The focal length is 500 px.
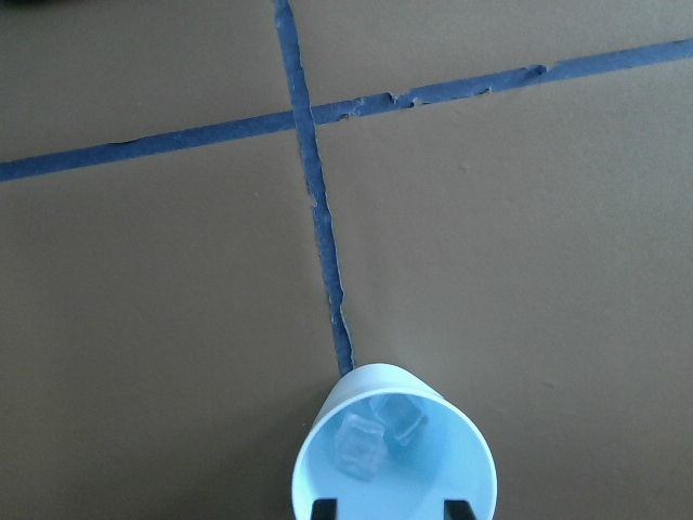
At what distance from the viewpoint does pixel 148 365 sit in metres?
0.270

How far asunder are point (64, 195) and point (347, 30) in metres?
0.173

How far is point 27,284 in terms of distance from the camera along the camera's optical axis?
0.268 metres

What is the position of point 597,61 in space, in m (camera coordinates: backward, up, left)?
(-0.264, 0.104, -0.131)

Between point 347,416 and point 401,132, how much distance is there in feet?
0.496

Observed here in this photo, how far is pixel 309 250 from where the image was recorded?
0.877 feet

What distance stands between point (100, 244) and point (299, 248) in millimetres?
106

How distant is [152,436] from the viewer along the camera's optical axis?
0.271 m

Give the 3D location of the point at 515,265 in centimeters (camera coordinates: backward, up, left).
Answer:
(-26.8, -0.4, -9.0)

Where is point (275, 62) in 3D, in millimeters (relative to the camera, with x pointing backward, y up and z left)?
(-263, 103, 38)

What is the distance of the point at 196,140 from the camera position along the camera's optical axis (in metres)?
0.265

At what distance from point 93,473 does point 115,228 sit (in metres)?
0.134

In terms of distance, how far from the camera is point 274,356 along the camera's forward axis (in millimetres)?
269

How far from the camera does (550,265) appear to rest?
0.268 meters

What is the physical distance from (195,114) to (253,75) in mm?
37

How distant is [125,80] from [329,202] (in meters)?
0.125

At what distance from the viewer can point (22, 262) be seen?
26.7 cm

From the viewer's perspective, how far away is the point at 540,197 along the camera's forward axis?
266 millimetres
